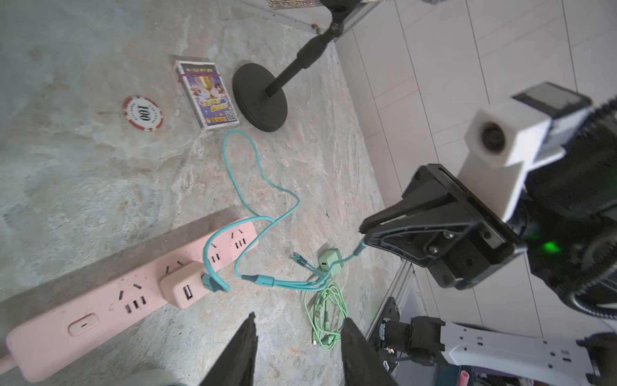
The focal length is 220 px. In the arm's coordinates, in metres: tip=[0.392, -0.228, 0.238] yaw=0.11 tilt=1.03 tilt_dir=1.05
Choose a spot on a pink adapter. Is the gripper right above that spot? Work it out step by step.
Pink adapter: at (183, 289)
Where the gripper would land: (186, 299)
Offset right in the image ≈ -0.004 m
Offset up in the image ≈ 0.009 m
Image right, in the arm's axes = (cos(yaw), sin(yaw)) = (cos(0.11), sin(0.11)) = (0.994, 0.110)
Image up, in the arm's axes = (-sin(yaw), cos(yaw)) = (-0.110, 0.994)
Move = offset right * image right + offset up * image up = -0.004 * (0.994, 0.110) + 0.009 * (-0.110, 0.994) = (-0.005, 0.009) m
Target = tip + move = (0.392, -0.228) + (-0.005, 0.009) = (0.387, -0.219) m
Length of the move = sqrt((-0.005)^2 + 0.009^2) = 0.010 m
Lined up (within 0.02 m)? 0.010 < 0.02, so yes
